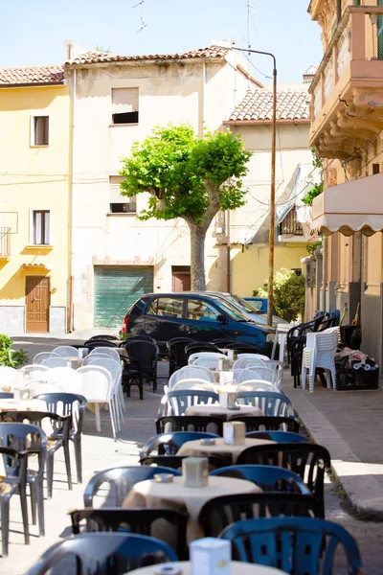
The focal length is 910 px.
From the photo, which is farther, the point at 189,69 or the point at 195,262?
the point at 189,69

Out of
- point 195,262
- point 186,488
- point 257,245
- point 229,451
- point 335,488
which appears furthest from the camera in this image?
point 257,245

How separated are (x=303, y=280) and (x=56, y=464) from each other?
24.3 m

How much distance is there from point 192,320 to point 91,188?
1859cm

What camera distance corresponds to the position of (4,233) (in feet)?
128

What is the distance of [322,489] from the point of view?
6613 millimetres

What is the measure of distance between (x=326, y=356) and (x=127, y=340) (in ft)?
13.1

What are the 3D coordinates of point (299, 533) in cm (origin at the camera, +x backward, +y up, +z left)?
(-430, -116, -51)

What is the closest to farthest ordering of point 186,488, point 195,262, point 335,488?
point 186,488, point 335,488, point 195,262

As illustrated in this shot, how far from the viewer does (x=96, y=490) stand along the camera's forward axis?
5.56 m

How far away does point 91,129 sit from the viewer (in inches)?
1521

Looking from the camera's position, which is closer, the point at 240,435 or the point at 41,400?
the point at 240,435

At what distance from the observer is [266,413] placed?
31.8 ft

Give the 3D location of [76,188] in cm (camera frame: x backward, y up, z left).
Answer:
(-3859, 420, 489)

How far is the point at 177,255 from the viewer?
37.4m

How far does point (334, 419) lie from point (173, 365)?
19.9 ft

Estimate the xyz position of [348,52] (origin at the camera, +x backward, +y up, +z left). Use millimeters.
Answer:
(-15266, 3942, -2625)

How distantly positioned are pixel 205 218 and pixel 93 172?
10323mm

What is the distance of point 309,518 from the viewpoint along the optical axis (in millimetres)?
4301

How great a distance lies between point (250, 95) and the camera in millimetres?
39000

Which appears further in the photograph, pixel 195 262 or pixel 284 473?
pixel 195 262

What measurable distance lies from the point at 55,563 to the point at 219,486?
5.61ft

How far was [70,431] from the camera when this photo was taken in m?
9.65
